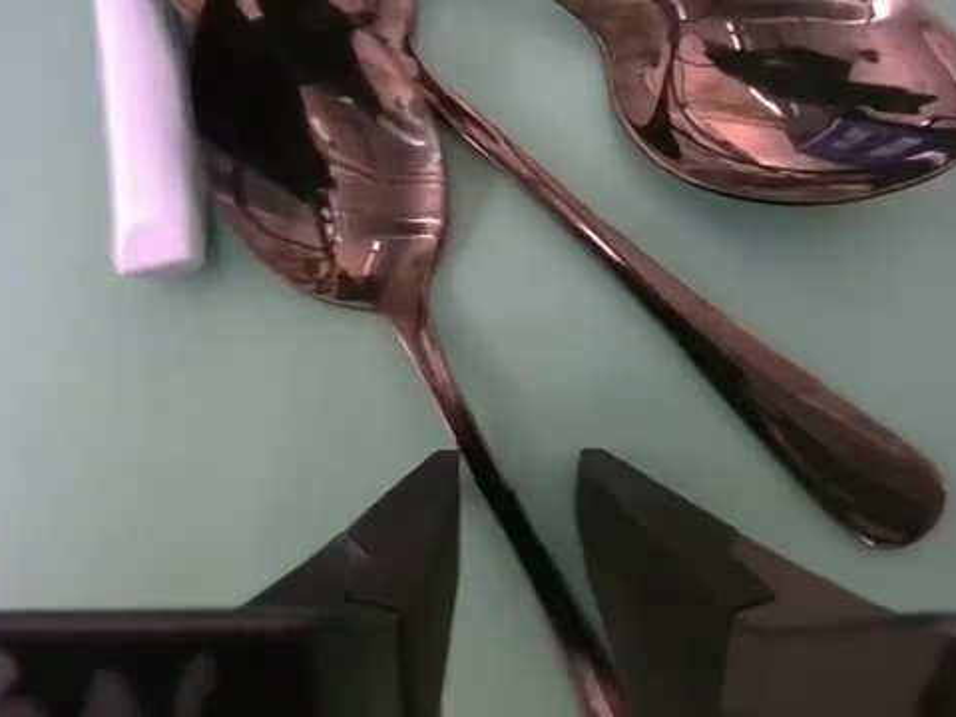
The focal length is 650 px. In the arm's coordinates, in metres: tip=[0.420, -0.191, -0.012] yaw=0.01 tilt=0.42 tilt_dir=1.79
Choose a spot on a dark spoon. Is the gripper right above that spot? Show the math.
Dark spoon: at (325, 190)
Spot straight below the gripper: (521, 477)
Gap right in the picture ≈ -0.031 m
Gap up in the picture ≈ 0.046 m
Picture right, in the arm's axes = (cos(yaw), sin(yaw)) = (cos(0.01), sin(0.01)) = (1.000, 0.010)
Picture up, in the arm's axes = (-sin(yaw), cos(yaw)) = (-0.010, 1.000)
Move = gap right · picture right + gap up · picture up = -0.031 · (1.000, 0.010) + 0.046 · (-0.010, 1.000) = (-0.031, 0.046) m
New position = tip + move = (0.420, -0.191) + (-0.031, 0.046) = (0.389, -0.145) m
Length of the move = √((-0.031)² + 0.046²) = 0.055 m
Lined up (within 0.02 m)? 0.055 ≥ 0.02, so no
